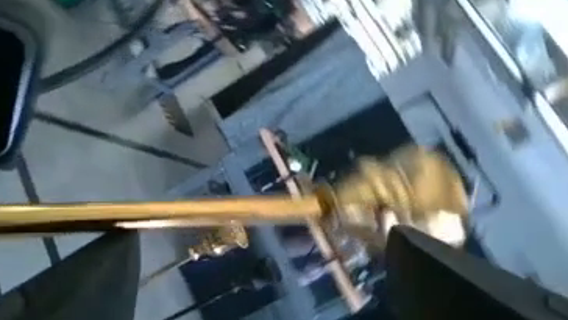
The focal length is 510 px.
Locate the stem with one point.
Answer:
[38,220]

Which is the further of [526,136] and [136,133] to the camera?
[526,136]

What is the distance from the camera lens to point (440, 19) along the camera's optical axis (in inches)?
158.79

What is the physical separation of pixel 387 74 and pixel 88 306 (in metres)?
4.103

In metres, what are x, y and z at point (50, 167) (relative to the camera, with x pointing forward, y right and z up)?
(2.415, -1.172, -0.038)

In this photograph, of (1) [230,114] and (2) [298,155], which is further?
(1) [230,114]

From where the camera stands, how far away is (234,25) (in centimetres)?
395.7

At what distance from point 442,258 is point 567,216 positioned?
4.107m

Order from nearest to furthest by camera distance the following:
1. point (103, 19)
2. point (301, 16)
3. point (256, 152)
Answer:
point (256, 152) < point (103, 19) < point (301, 16)

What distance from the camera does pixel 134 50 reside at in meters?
3.848

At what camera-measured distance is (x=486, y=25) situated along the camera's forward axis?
12.616ft

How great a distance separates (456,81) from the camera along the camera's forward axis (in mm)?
3975

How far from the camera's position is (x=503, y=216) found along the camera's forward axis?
3.791 meters

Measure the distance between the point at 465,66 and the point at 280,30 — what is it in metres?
1.424

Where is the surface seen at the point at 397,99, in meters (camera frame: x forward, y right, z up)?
(4.013, 0.849, 0.467)

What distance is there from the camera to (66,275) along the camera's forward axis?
0.075 metres

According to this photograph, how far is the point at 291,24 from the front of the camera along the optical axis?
4021 mm

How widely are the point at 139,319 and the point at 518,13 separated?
318.6 cm
